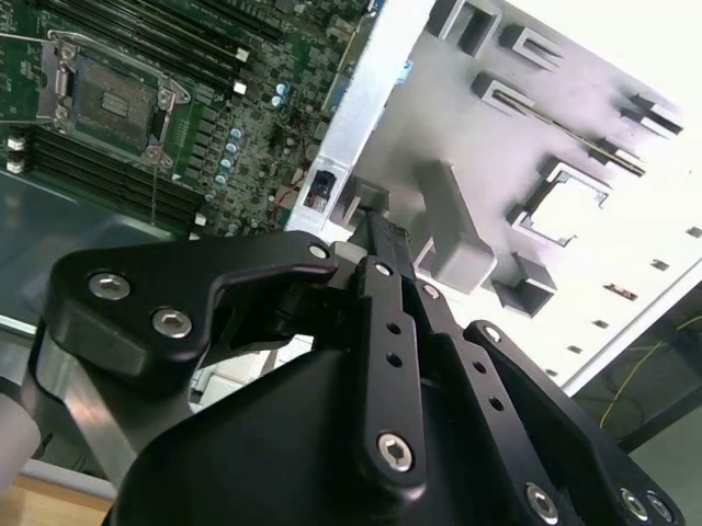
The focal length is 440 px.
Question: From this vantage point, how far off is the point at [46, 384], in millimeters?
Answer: 76 mm

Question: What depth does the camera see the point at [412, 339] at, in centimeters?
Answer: 9.4 cm

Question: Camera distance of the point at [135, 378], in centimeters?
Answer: 6.6 cm

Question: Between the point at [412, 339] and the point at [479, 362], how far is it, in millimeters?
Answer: 16 mm

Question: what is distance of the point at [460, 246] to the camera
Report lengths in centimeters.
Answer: 23.7 cm

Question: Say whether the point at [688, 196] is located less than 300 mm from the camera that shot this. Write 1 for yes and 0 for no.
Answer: 0

